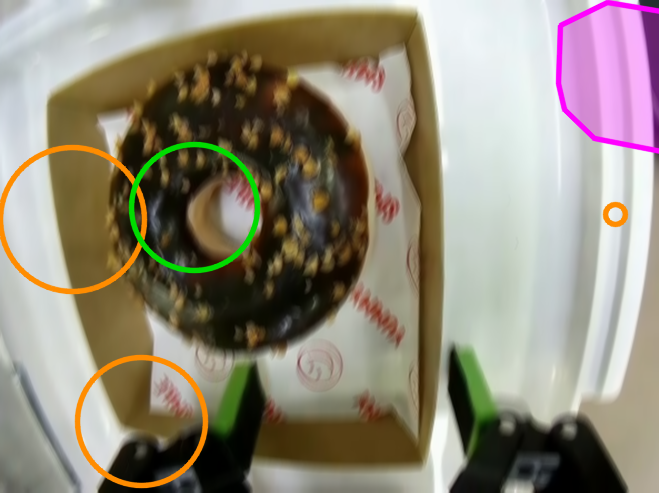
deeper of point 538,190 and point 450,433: point 450,433
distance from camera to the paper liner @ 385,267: 13.9 cm
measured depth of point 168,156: 11.0 cm
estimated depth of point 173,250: 11.8 cm
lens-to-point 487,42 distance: 11.5 cm
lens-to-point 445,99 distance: 12.4 cm
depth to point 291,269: 10.9 cm
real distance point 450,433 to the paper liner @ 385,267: 8.4 cm
